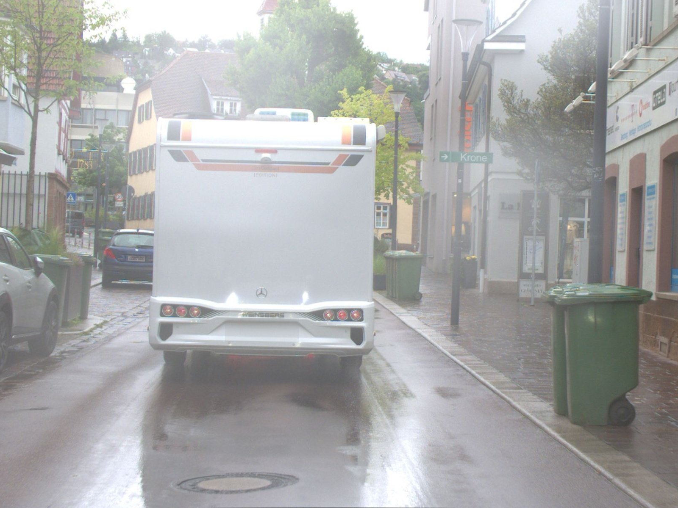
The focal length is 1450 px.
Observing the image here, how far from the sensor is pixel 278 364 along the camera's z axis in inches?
553

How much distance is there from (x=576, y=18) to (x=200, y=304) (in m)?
24.5

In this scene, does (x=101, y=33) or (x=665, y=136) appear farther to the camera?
(x=101, y=33)

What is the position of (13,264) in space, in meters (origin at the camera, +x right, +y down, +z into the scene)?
(-3.24, 0.11, 14.42)

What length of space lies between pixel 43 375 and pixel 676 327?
26.4 ft

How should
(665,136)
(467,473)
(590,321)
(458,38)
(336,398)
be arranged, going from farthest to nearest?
(458,38), (665,136), (336,398), (590,321), (467,473)

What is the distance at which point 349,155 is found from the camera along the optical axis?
46.5 feet

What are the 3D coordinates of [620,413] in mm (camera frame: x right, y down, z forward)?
(2178, 1229, 11285)

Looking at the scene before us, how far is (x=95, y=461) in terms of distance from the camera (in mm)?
9493

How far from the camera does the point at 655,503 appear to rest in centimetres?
828

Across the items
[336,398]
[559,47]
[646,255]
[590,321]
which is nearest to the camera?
[590,321]

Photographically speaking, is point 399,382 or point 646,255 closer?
point 399,382

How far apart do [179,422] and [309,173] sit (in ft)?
8.92

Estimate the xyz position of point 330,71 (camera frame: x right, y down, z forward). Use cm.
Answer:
(-34, -739, 5906)

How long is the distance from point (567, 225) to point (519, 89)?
11.9 feet

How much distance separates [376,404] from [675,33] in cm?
848

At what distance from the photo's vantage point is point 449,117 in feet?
188

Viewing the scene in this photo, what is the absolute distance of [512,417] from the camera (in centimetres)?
1229

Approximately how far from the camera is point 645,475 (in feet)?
29.8

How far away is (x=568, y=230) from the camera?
3673cm

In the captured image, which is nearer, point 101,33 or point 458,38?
point 101,33

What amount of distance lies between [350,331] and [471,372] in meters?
2.60

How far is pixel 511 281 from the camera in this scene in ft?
121
